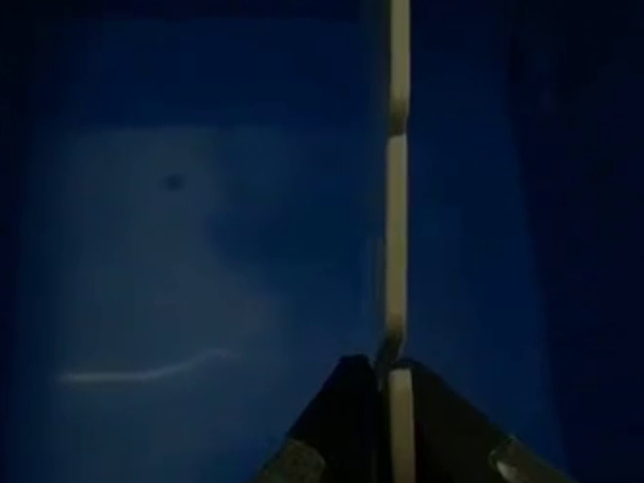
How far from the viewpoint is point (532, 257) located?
456 mm

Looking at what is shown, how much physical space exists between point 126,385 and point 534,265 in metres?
0.299

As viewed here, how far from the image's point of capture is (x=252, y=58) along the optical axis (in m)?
0.495

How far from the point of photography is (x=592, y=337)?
38.9cm

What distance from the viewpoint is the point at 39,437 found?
38.5cm

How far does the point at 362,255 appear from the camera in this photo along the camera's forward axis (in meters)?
0.451

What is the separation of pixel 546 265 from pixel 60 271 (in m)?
0.341

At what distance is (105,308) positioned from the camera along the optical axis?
41.7 centimetres

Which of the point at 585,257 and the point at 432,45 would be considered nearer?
the point at 585,257

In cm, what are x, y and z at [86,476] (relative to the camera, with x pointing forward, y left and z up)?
(38.0, 14.8, -14.7)

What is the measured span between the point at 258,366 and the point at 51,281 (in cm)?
15.2

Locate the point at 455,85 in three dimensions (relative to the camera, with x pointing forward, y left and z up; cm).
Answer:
(50.4, -10.7, 12.4)

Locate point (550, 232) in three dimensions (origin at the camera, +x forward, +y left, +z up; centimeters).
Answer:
(44.1, -16.3, 0.6)

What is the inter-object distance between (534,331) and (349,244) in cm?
14.6

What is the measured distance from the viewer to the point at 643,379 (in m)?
0.342

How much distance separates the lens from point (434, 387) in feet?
0.288

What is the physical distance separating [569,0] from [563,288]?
7.89 inches

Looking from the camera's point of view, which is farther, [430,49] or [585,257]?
[430,49]

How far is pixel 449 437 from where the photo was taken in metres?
0.074

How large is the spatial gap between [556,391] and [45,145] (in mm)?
403
